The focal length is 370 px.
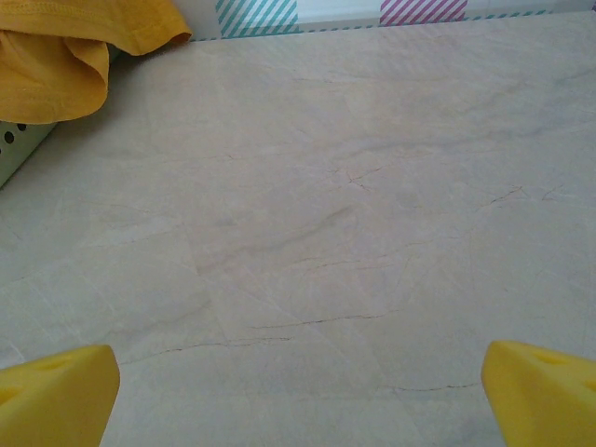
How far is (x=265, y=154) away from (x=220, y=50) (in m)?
0.18

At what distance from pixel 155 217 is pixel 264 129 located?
104 millimetres

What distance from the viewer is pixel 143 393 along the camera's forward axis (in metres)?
0.16

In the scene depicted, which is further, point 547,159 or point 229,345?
point 547,159

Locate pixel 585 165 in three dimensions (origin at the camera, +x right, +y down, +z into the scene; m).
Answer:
(0.176, -0.036, 0.219)

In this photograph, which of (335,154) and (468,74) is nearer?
(335,154)

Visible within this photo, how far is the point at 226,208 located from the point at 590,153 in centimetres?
22.8

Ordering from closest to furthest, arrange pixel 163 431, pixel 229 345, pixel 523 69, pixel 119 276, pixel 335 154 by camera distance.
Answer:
pixel 163 431
pixel 229 345
pixel 119 276
pixel 335 154
pixel 523 69

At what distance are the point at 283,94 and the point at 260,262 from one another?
0.17 metres

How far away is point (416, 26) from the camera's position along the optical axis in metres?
0.36

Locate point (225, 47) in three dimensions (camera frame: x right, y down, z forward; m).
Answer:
(-0.069, -0.181, 0.373)

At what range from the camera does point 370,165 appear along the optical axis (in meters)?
0.24

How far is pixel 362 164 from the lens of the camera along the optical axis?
23.9 cm

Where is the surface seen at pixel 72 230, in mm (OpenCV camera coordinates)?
(-139, 4, 228)

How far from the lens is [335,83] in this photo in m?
0.31

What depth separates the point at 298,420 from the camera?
14.7cm

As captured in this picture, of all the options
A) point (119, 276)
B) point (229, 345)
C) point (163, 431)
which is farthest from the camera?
point (119, 276)

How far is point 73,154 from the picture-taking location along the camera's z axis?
11.03 inches

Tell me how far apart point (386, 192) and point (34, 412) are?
0.19 metres

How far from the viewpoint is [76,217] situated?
0.770 ft

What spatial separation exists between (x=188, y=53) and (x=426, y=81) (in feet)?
0.78

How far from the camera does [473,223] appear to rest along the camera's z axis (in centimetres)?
20.0

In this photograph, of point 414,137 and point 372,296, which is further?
point 414,137
